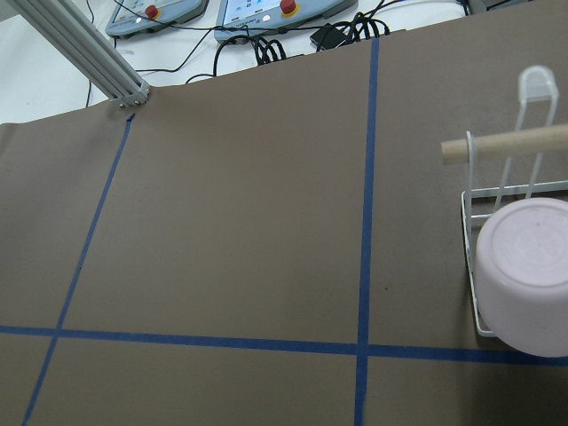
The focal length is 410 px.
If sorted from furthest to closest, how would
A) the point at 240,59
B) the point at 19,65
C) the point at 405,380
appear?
the point at 19,65
the point at 240,59
the point at 405,380

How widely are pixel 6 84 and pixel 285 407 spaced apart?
50.85 inches

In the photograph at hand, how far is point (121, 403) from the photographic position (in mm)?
439

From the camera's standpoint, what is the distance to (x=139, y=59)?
0.964 meters

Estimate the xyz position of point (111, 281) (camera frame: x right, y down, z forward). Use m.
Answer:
(-0.223, 0.090, 0.527)

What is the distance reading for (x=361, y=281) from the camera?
39.9 cm

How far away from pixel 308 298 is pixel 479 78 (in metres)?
0.306

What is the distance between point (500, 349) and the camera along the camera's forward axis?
329 millimetres

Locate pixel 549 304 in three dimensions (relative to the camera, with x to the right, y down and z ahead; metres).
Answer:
(0.131, 0.046, 0.203)

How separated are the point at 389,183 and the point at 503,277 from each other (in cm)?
23.9

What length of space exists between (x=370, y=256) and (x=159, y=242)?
0.896 feet

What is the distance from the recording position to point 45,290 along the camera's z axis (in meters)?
0.568

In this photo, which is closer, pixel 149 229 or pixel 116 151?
pixel 149 229

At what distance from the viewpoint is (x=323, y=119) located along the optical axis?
515 mm

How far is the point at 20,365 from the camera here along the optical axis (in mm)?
521

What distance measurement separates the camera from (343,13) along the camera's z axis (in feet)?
2.462

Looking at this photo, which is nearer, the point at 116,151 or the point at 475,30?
the point at 475,30

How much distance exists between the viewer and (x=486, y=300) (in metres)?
0.235

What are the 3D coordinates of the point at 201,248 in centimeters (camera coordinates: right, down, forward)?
(-10.0, 4.5, 49.5)

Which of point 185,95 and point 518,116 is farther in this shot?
point 185,95

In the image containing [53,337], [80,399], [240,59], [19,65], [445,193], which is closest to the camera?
[445,193]

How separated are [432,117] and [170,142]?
36.7 centimetres

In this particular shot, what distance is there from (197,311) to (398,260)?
0.224m
